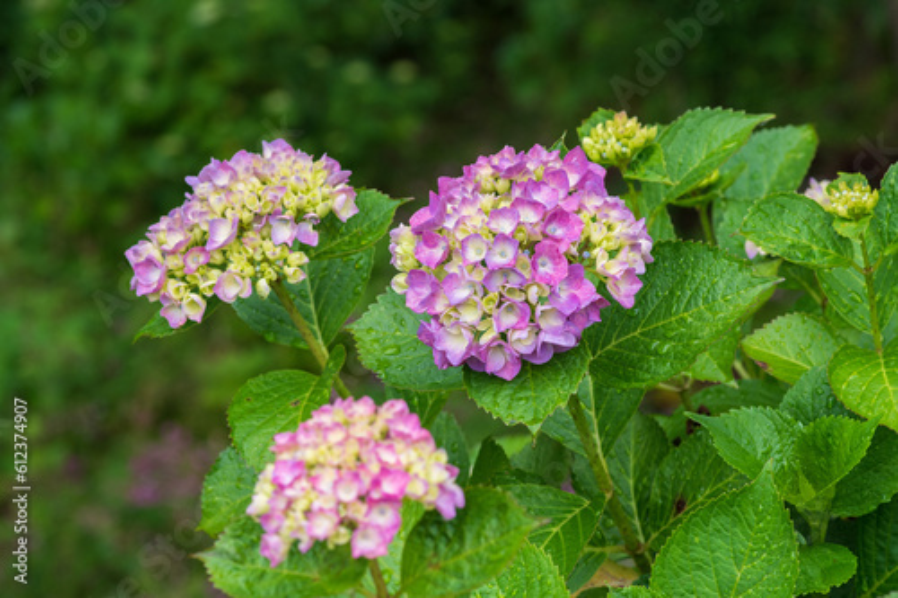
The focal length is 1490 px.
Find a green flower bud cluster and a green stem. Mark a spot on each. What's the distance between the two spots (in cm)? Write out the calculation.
Green flower bud cluster: pixel (618, 140), depth ≈ 87.4 cm
Green stem: pixel (607, 485), depth ≈ 79.5 cm
Gap in the image plane ≈ 19.3 cm
Depth gap = 87.4 − 79.5 = 7.9 cm
Total distance = √(gap in the image plane² + depth gap²) = √(19.3² + 7.9²) = 20.9 cm
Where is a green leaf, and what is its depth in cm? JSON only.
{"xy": [672, 315], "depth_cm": 76.1}
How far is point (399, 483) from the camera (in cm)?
63.4
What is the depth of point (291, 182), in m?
0.81
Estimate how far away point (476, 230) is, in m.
0.72
